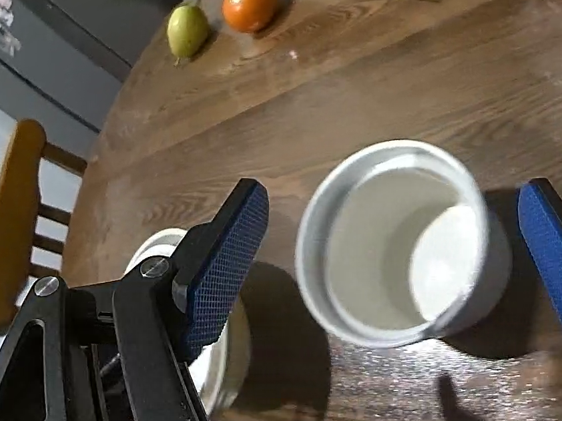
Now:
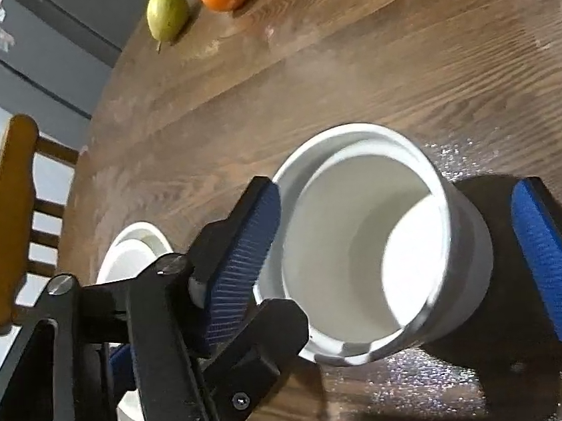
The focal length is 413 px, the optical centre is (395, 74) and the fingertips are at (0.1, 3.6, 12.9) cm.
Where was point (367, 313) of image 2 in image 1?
[398, 311]
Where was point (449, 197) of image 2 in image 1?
[481, 208]
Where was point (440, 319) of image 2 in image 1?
[461, 317]
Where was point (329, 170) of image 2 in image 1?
[370, 182]
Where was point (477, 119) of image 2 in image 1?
[496, 139]
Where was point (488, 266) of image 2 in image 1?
[506, 270]
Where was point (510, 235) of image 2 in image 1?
[520, 239]
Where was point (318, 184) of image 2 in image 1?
[358, 194]
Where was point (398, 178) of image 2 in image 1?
[429, 190]
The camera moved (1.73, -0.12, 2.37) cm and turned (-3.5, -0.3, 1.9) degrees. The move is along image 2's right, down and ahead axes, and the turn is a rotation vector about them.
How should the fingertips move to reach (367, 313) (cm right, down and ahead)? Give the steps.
In image 1: (398, 311)
Lens distortion: too large to triangulate
Depth by eye ≈ 15.2 cm
Right of the camera ≈ -1.2 cm
Down from the camera ≈ 10.0 cm
Offset = (right, down, depth) − fingertips = (-1.2, 10.0, 15.2) − (0.1, 3.6, 12.9) = (-1.3, 6.4, 2.3) cm
Between the fingers? no
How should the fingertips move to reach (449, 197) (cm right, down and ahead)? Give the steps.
In image 1: (481, 208)
Lens distortion: too large to triangulate
Depth by eye ≈ 11.6 cm
Right of the camera ≈ 1.6 cm
Down from the camera ≈ 3.6 cm
Offset = (right, down, depth) − fingertips = (1.6, 3.6, 11.6) − (0.1, 3.6, 12.9) = (1.5, 0.0, -1.3) cm
Between the fingers? yes
